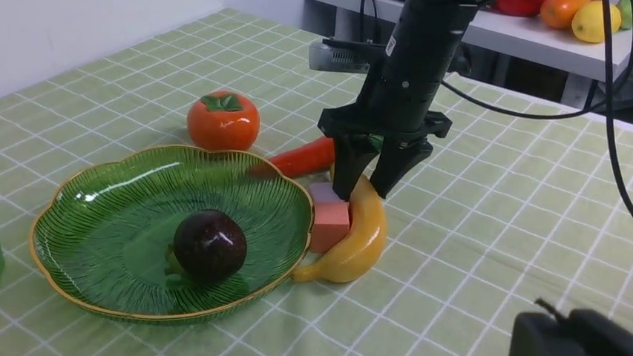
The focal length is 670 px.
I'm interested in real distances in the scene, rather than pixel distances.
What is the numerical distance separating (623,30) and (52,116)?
805mm

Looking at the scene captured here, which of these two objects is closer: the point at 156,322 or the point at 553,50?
the point at 156,322

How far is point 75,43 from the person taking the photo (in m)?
0.831

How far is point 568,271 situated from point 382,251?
0.159 m

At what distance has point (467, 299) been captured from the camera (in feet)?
1.798

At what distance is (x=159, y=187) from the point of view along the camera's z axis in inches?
24.99

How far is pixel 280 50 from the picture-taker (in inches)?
36.29

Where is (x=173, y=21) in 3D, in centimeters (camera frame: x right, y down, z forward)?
(-20.3, -22.1, 94.8)

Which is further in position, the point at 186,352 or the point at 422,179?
the point at 422,179

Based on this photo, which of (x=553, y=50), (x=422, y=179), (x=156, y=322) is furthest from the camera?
(x=553, y=50)

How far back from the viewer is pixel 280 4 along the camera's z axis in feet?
3.684

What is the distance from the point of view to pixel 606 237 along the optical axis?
0.624 m

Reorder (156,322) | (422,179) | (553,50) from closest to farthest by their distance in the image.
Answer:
(156,322) → (422,179) → (553,50)

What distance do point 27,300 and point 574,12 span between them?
0.831 meters

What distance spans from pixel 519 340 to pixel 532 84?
3.451ft

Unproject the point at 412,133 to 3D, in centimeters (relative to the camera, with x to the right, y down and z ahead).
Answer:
(8.1, -3.7, 56.9)

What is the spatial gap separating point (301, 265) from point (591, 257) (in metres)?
0.256

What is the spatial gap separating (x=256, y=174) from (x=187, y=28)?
16.13 inches

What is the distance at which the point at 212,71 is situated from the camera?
33.86 inches

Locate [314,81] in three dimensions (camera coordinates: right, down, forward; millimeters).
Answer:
(-3, -122, 852)

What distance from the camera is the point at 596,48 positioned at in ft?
3.144

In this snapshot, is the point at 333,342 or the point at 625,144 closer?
the point at 333,342

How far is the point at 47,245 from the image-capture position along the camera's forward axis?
1.780 feet
